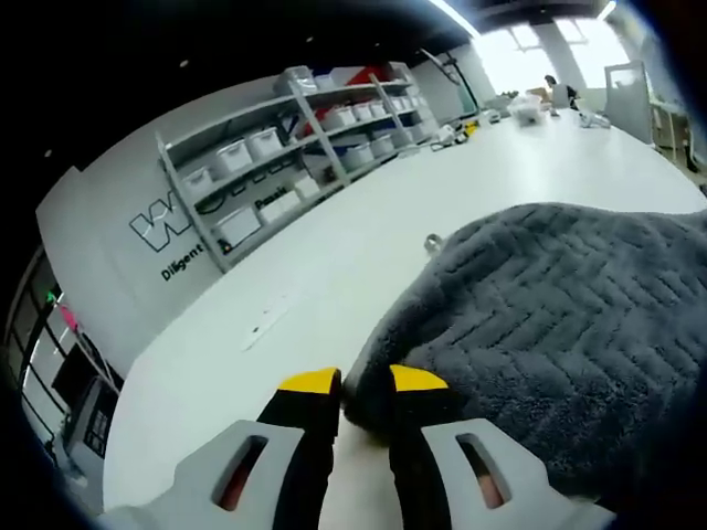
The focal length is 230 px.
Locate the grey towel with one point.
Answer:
(552,321)

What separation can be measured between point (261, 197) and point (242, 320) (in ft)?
8.17

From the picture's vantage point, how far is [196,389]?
0.685ft

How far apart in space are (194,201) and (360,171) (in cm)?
191.5

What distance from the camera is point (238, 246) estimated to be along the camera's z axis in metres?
1.87

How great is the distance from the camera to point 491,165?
0.40 metres

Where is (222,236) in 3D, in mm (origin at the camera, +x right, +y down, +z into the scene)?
(-1253, -262, 1895)

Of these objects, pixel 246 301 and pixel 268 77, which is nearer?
pixel 246 301

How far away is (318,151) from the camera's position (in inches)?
115.17

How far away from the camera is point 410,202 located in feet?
1.35

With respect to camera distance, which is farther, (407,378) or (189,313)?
(189,313)

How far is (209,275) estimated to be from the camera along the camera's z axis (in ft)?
6.79

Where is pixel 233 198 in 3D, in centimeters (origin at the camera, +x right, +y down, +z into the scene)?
(-136.4, -73.2, 223.1)

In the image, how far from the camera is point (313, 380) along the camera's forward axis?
9.1cm

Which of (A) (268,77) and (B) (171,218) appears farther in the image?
(A) (268,77)

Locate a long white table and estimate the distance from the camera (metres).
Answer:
[366, 254], 0.308 metres

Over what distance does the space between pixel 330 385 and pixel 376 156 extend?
3440 mm

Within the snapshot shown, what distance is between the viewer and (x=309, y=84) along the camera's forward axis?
85.20 inches

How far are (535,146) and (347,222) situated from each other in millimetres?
504
